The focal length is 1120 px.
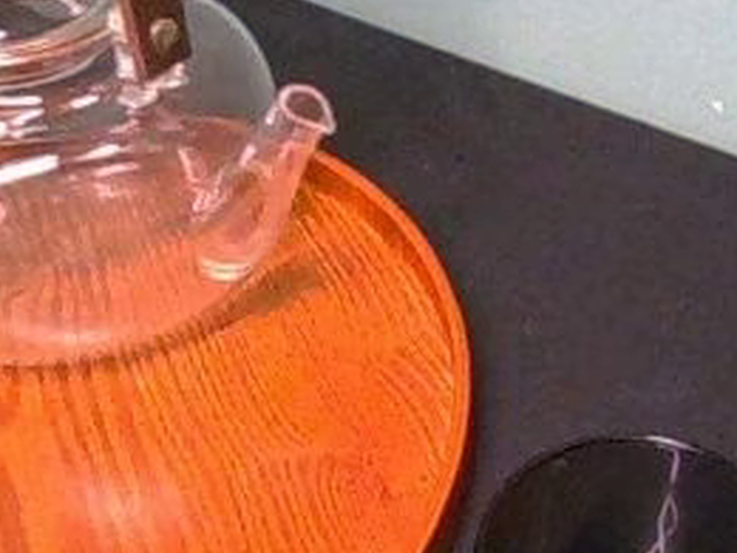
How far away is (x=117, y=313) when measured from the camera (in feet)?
1.099

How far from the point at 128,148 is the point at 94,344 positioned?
0.191 feet

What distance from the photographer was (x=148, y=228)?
328mm

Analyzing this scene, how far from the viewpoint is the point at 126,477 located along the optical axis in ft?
1.050

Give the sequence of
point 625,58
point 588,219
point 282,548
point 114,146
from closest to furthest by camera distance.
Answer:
point 282,548 → point 114,146 → point 588,219 → point 625,58

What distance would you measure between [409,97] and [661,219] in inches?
5.33

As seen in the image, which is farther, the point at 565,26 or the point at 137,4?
the point at 565,26

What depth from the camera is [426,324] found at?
0.360 meters

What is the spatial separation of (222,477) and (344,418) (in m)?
0.039

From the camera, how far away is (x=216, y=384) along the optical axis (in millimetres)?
347

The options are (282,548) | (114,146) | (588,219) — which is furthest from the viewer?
(588,219)

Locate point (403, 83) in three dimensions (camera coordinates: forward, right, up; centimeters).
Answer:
(50.1, 1.7, 8.3)

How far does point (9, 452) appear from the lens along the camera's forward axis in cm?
33.3

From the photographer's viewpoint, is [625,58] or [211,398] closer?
[211,398]

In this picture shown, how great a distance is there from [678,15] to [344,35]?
172 millimetres

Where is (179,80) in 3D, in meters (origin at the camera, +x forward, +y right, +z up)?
(0.329, -0.050, 0.053)

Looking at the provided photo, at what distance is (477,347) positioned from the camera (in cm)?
35.6

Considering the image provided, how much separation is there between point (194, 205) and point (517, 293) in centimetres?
11.1

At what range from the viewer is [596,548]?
25.9 cm

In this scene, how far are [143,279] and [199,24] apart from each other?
80 millimetres

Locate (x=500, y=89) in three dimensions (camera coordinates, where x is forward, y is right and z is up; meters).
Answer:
(0.494, 0.058, 0.081)

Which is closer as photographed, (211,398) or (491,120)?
(211,398)

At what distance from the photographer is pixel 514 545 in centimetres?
24.1
